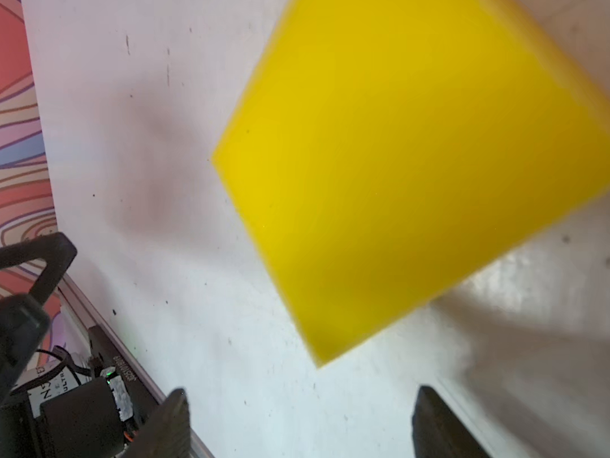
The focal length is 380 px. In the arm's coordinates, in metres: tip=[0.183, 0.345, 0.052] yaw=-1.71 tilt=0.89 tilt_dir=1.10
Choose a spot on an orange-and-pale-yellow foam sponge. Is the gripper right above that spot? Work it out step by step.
Orange-and-pale-yellow foam sponge: pixel (420, 134)
Going straight down, the gripper lands at: (385, 345)
Error right in the picture ≈ 0.023 m
Error up in the picture ≈ 0.064 m
Picture right, in the arm's axes = (cos(yaw), sin(yaw)) = (cos(-1.71), sin(-1.71)) = (-0.139, -0.990)
Picture up, in the arm's axes = (-sin(yaw), cos(yaw)) = (0.990, -0.139)
Move = error right × picture right + error up × picture up = 0.023 × (-0.139, -0.990) + 0.064 × (0.990, -0.139) = (0.060, -0.032) m
New position = tip + move = (0.183, 0.345) + (0.060, -0.032) = (0.243, 0.313) m
Length of the move = √(0.060² + (-0.032)²) = 0.068 m
Lined up (within 0.02 m)? 0.068 ≥ 0.02, so no
